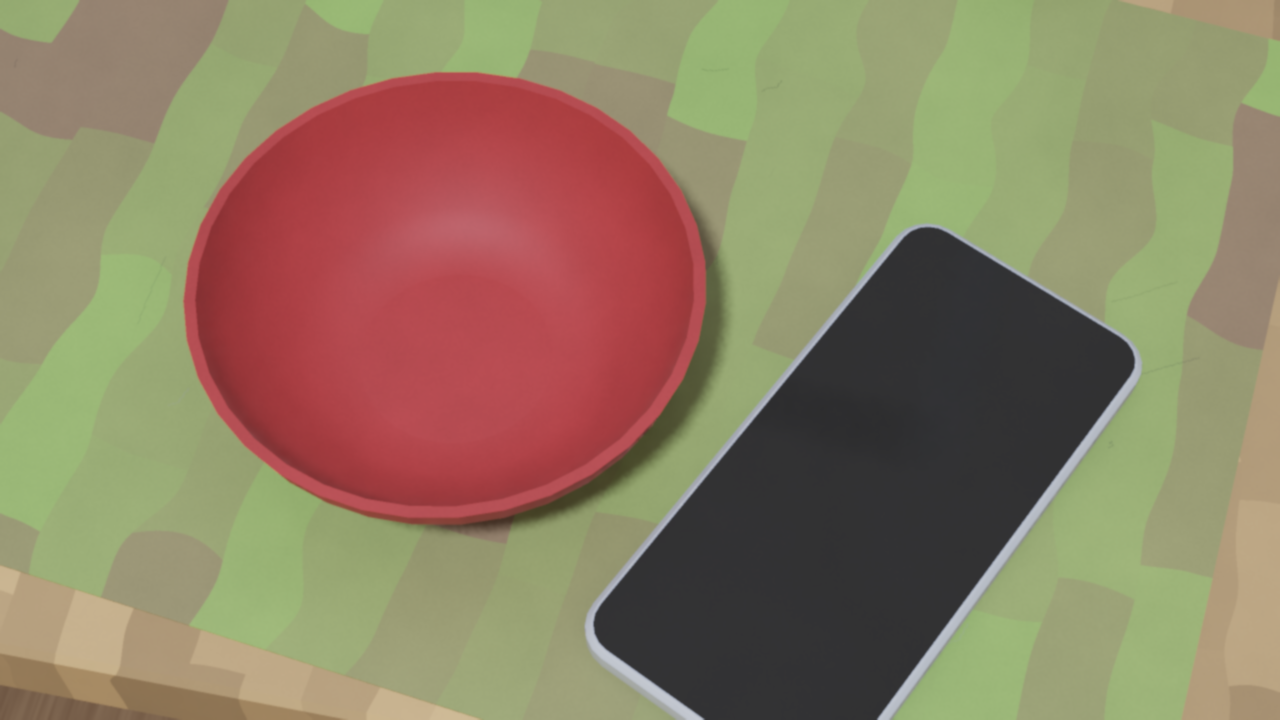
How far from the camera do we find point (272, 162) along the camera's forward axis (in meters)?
0.578

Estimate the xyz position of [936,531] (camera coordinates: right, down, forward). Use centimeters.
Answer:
(7.6, 4.4, 55.9)

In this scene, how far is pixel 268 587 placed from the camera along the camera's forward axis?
0.561m

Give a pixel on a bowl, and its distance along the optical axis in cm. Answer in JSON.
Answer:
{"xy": [445, 297], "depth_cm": 59.8}

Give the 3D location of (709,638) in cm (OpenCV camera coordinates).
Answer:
(1.7, 6.9, 54.5)

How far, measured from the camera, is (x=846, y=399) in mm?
578

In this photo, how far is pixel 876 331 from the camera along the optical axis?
1.930 ft

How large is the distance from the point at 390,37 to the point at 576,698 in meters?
0.214

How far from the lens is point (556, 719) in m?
0.543

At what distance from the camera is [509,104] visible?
1.936 feet

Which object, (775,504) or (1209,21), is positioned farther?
(1209,21)

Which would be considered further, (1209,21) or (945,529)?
(1209,21)

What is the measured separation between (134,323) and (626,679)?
171 mm

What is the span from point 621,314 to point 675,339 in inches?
1.19

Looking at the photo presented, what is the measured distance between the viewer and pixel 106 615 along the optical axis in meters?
0.557

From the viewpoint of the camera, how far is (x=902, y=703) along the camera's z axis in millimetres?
541

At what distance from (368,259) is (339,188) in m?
0.021
